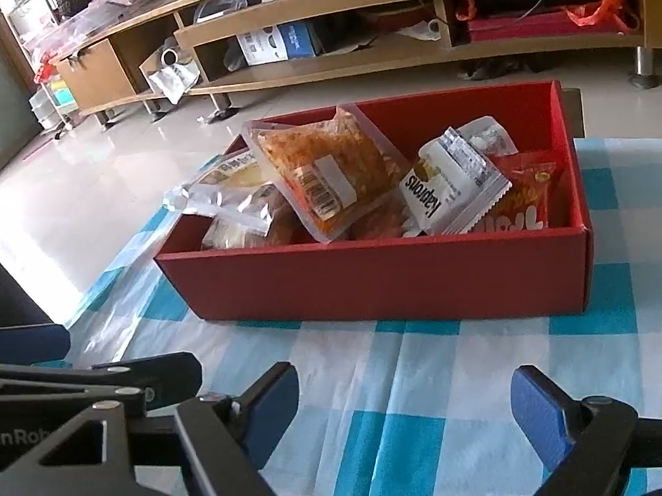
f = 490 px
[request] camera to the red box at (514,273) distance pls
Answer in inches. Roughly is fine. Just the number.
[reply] 10
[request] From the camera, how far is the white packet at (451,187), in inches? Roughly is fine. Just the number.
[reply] 11
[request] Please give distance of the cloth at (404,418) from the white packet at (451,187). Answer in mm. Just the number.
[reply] 137
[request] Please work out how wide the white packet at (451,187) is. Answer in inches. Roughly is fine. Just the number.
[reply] 2
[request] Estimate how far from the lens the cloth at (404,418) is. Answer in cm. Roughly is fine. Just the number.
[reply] 27
